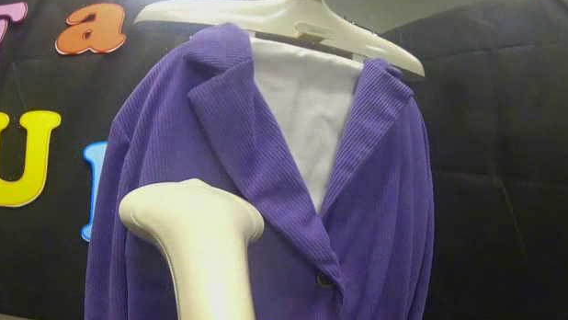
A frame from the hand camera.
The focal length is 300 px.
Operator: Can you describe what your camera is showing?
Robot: A purple corduroy jacket with a pale lining hangs on a cream hanger, with a cream object that looks like a handheld steamer in front of it and colourful letters on a dark backdrop behind.
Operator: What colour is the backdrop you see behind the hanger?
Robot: Black
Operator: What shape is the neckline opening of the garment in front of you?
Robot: V-shaped
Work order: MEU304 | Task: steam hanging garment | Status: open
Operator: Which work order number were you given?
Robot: The work order number is MEU304.
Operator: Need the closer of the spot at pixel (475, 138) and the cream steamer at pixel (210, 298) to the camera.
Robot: the cream steamer at pixel (210, 298)
